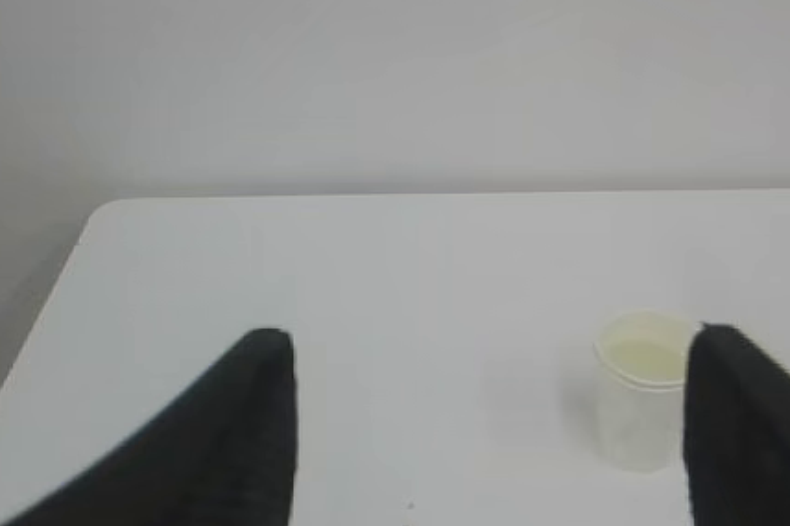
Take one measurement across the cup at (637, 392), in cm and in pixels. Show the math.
Actual size: about 10.2 cm
Edge pixels: (624, 467), (651, 312)
Size in the image = sqrt((651 - 624)^2 + (467 - 312)^2) = 157 px
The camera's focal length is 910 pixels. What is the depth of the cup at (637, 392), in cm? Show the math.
Depth = focal length * actual size / size in the image = 910 * 10.2 / 157 = 59.1 cm
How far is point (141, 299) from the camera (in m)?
0.74
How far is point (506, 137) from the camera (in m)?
0.88
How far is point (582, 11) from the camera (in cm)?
81.2
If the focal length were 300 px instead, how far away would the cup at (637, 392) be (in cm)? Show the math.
Depth = focal length * actual size / size in the image = 300 * 10.2 / 157 = 19.5 cm
